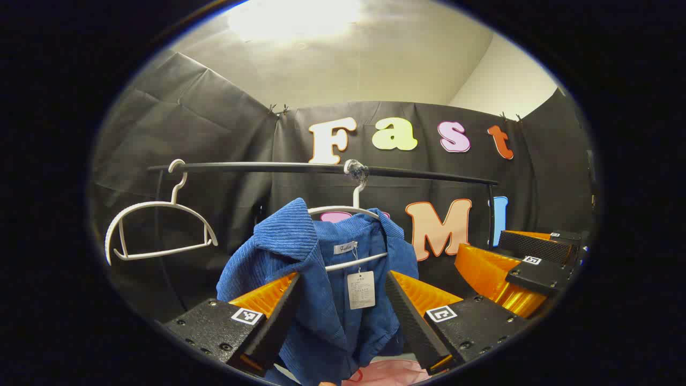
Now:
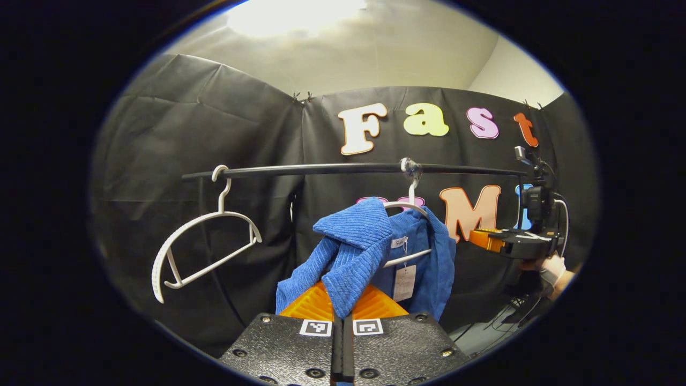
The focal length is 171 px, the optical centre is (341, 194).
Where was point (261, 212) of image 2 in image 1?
[224, 220]
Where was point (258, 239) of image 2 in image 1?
[214, 242]
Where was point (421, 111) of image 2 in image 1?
[391, 126]
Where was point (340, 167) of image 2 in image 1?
[280, 166]
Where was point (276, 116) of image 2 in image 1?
[249, 126]
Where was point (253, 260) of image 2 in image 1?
[213, 267]
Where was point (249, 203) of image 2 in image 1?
[213, 209]
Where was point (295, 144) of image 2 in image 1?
[264, 155]
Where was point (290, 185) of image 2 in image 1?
[255, 195]
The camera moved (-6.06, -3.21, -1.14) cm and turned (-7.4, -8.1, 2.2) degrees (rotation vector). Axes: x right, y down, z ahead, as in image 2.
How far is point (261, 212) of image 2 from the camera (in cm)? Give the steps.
In image 1: (224, 220)
Lens distortion: too large to triangulate
Estimated depth ~ 72.2 cm
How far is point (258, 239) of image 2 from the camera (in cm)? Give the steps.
In image 1: (214, 242)
Lens distortion: too large to triangulate
Estimated depth ~ 42.2 cm
